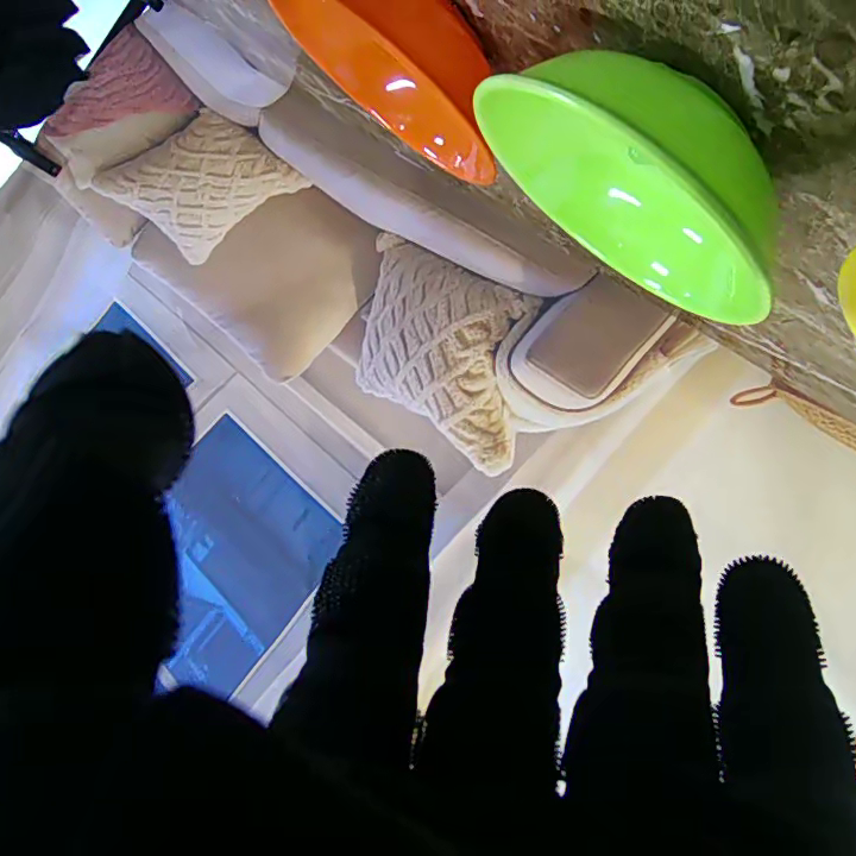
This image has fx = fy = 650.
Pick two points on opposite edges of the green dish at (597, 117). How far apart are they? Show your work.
Real size ≈ 10.9 cm
Opposite edges: (528, 70), (766, 266)
Apparent size = √((766 − 528)² + (266 − 70)²) = 308 px
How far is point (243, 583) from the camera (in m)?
0.61
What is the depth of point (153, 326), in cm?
75.5
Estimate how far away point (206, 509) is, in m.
0.65
